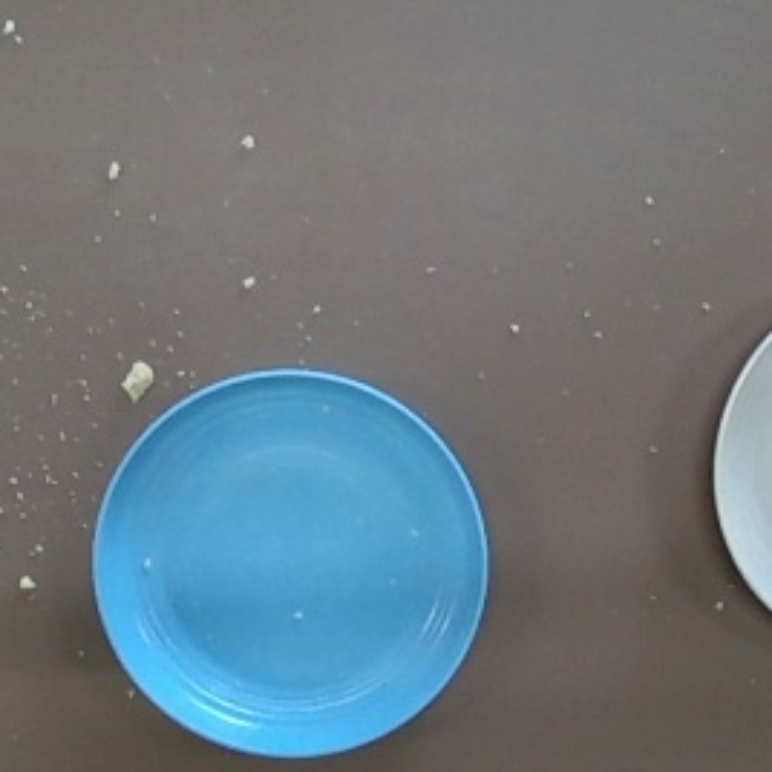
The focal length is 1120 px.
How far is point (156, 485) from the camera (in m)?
0.567
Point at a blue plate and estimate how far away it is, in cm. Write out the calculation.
Location: (289, 548)
Edge pixels: (96, 563), (485, 563)
Size in pixels = 485 - 96 = 389 px
Real size ~ 19.7 cm
Distance from the camera = focal length * real size / size in pixels = 1120 * 19.7 / 389 = 56.7 cm
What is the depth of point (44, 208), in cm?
56.1
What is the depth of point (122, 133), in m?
0.557
